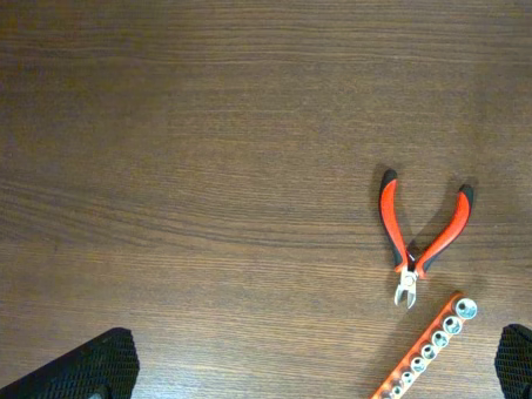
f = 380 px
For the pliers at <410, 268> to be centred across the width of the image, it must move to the left.
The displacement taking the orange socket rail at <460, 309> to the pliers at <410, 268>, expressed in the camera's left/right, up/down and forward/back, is 3.7 centimetres to the left, 3.1 centimetres up and 1.0 centimetres forward.
